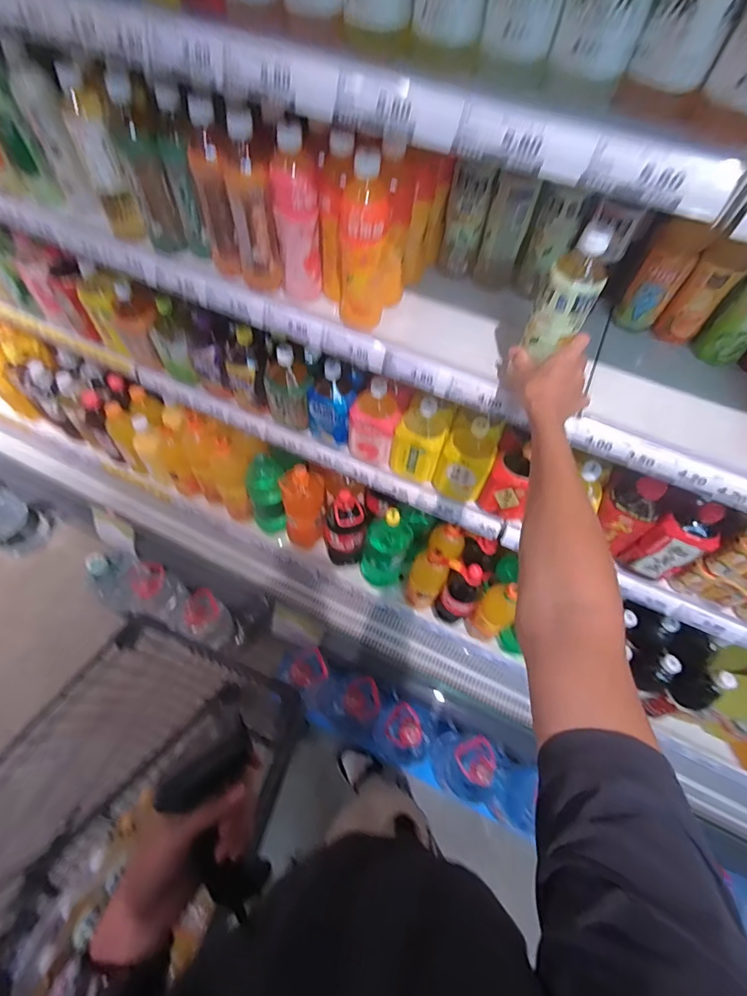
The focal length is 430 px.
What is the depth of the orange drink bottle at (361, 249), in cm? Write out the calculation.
Opposite edges: (370, 146), (355, 329)
Physical span ≈ 24.8 cm
Span in the image = √((370 - 355)² + (329 - 146)²) = 184 px
Depth = focal length × physical span / span in the image = 430 × 24.8 / 184 = 58.0 cm
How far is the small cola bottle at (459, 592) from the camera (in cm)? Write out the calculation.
Opposite edges: (474, 563), (446, 623)
Physical span ≈ 15.9 cm
Span in the image = √((474 - 446)² + (623 - 563)²) = 66 px
Depth = focal length × physical span / span in the image = 430 × 15.9 / 66 = 103.6 cm
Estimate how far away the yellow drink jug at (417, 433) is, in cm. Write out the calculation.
Opposite edges: (434, 397), (405, 479)
Physical span ≈ 17.0 cm
Span in the image = √((434 - 405)² + (479 - 397)²) = 87 px
Depth = focal length × physical span / span in the image = 430 × 17.0 / 87 = 84.0 cm
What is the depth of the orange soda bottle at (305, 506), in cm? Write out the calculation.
Opposite edges: (298, 463), (311, 549)
Physical span ≈ 22.9 cm
Span in the image = √((311 - 298)² + (549 - 463)²) = 87 px
Depth = focal length × physical span / span in the image = 430 × 22.9 / 87 = 113.2 cm
